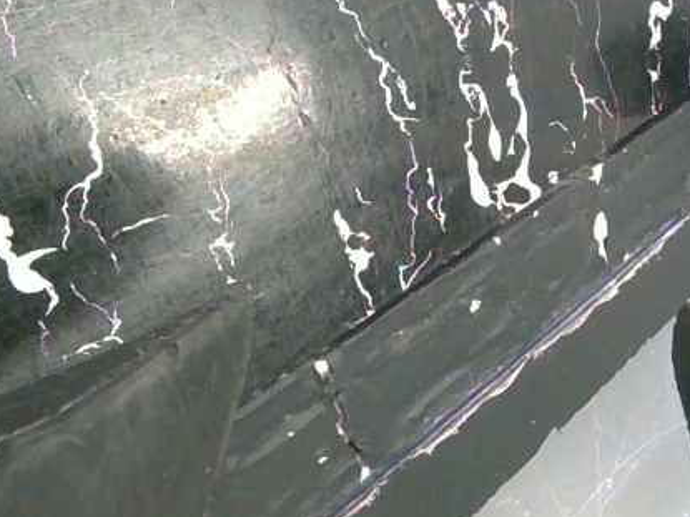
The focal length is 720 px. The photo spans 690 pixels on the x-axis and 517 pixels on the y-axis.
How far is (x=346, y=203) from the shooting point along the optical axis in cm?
26.1

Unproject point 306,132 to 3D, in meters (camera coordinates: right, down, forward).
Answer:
(-0.012, -0.043, 0.246)

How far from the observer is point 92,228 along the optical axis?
0.216 metres

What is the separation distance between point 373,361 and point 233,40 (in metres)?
0.132

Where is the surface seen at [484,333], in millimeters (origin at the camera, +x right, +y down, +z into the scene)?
(63, 34, 320)

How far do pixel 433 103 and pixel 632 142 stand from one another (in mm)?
139

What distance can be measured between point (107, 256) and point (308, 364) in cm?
8.5

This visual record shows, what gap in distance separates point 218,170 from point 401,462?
0.147 m

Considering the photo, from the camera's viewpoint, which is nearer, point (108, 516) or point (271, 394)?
point (108, 516)

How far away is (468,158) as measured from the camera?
0.949ft

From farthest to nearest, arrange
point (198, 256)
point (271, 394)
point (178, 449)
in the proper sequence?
1. point (271, 394)
2. point (198, 256)
3. point (178, 449)

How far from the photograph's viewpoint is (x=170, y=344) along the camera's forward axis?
11.8 cm

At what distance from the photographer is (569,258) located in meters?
0.343

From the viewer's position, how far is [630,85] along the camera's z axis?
0.341 metres

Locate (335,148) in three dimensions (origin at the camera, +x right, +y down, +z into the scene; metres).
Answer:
(-0.003, -0.038, 0.254)

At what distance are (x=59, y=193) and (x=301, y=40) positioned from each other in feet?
0.286

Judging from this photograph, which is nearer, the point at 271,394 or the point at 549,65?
the point at 271,394

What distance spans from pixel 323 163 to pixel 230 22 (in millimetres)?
55

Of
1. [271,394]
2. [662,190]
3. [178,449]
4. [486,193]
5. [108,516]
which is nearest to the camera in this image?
[108,516]

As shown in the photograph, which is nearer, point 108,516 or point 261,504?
point 108,516

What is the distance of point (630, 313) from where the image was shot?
379 millimetres

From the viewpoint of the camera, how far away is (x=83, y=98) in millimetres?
207

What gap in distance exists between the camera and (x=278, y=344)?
0.849 feet
